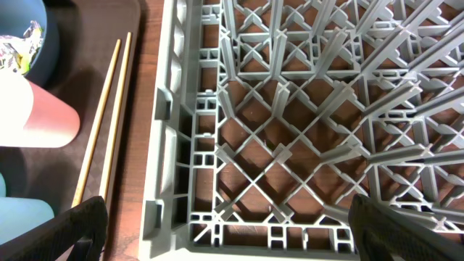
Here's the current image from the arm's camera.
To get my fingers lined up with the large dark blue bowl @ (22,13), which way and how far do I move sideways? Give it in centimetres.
left: 30.2 centimetres
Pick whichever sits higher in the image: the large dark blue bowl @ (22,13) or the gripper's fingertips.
the large dark blue bowl @ (22,13)
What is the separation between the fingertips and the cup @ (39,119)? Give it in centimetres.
24.7 centimetres
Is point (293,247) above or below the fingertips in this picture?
below
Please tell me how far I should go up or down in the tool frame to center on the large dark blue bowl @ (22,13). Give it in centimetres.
up: 8.4 centimetres
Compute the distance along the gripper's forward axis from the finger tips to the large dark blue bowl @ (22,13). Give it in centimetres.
30.2 centimetres
